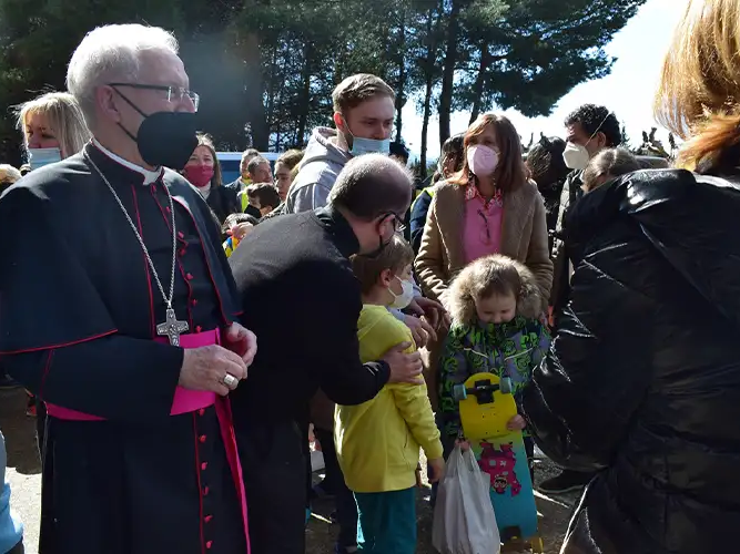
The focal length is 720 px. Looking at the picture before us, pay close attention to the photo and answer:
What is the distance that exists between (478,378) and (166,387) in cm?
177

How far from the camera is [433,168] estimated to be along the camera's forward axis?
23168mm

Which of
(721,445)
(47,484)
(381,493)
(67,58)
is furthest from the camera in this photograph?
(67,58)

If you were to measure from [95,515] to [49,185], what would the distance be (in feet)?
2.42

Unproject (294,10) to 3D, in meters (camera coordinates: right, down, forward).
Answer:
(-2.37, -8.38, 22.74)

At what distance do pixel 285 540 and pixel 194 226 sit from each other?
35.3 inches

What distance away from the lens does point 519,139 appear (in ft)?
11.9

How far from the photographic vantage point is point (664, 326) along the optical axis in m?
1.18

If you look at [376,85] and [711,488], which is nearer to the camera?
[711,488]

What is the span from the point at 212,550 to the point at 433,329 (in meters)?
1.42

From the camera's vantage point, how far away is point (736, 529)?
1.18 m

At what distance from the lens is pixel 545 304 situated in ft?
11.4

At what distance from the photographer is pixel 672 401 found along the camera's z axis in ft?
3.95

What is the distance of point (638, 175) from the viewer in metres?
1.22

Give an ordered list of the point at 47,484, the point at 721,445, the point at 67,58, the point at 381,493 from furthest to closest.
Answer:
the point at 67,58
the point at 381,493
the point at 47,484
the point at 721,445

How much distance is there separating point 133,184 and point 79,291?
1.13 feet

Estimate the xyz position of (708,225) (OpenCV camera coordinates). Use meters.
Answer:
(0.53, -0.08, 1.12)

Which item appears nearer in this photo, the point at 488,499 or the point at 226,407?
the point at 226,407

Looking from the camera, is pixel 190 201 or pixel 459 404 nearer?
pixel 190 201

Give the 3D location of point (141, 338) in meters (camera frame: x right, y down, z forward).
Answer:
(-0.52, 0.14, 1.64)

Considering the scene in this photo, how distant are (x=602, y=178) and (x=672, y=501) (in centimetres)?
254

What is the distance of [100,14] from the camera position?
2014 centimetres

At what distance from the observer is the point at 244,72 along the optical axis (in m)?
23.3
